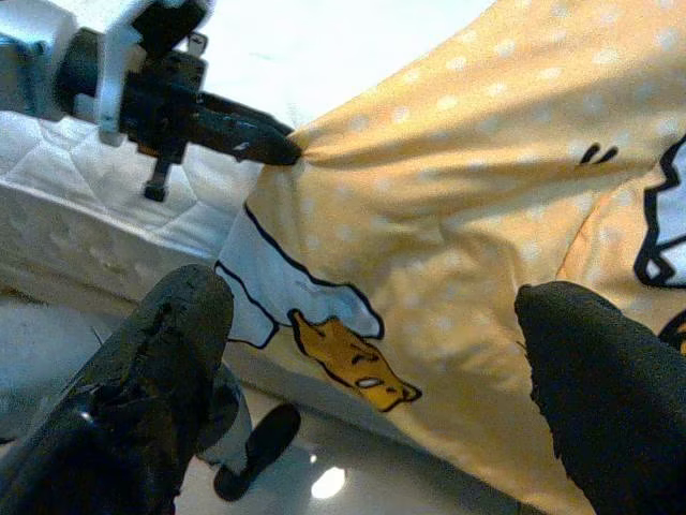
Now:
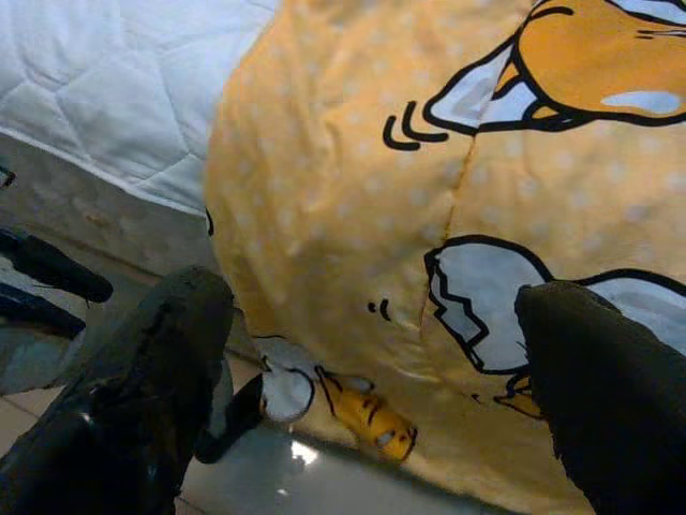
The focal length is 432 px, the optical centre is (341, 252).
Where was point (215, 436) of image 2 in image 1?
[237, 472]
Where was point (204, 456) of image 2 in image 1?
[226, 493]
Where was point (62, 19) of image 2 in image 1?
hidden
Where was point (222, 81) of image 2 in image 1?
hidden
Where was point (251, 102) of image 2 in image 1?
hidden
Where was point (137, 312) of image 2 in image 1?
on the gripper
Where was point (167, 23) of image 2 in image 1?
hidden
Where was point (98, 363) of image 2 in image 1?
on the gripper
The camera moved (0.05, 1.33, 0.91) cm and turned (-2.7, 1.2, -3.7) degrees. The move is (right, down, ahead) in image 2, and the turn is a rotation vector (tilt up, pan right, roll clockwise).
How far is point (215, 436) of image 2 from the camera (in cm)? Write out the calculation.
Same point in image 1: (237, 472)
Lens distortion: small
Corrected for the turn = (237, 472) rotated by (2.7, -1.2, 3.7) degrees = (217, 441)
Parallax in y = 441 - 436 = 5 px, too small to triangulate
Estimated depth ≈ 72.7 cm
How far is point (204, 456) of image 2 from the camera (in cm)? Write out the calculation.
Same point in image 1: (226, 493)
Lens distortion: small
Corrected for the turn = (226, 493) rotated by (2.7, -1.2, 3.7) degrees = (205, 460)
Parallax in y = 460 - 456 = 4 px, too small to triangulate
Estimated depth ≈ 73.4 cm
